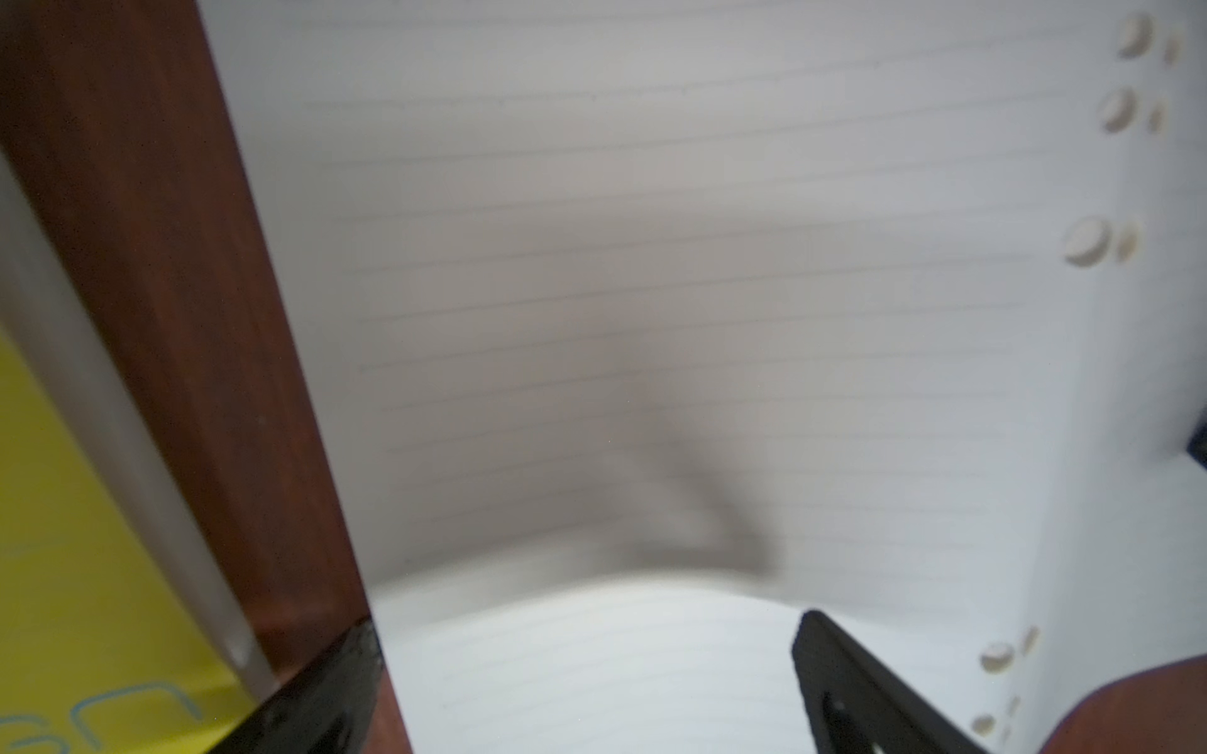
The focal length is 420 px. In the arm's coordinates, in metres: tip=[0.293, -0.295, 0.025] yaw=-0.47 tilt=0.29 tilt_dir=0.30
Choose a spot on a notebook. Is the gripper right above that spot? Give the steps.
Notebook: pixel (744, 289)
Spot straight below the gripper: (589, 595)
Gap right in the image ≈ 0.030 m
Gap up in the image ≈ 0.068 m
Image right, in the arm's axes = (cos(yaw), sin(yaw)) = (cos(-0.47), sin(-0.47)) = (0.892, -0.453)
Image up, in the arm's axes = (-sin(yaw), cos(yaw)) = (0.453, 0.892)
Move = gap right × image right + gap up × image up = 0.030 × (0.892, -0.453) + 0.068 × (0.453, 0.892) = (0.058, 0.047) m
Goal = tip + move = (0.293, -0.295) + (0.058, 0.047) = (0.351, -0.248) m
Distance to move = √(0.058² + 0.047²) = 0.075 m
Lined up (within 0.02 m)? 0.075 ≥ 0.02, so no
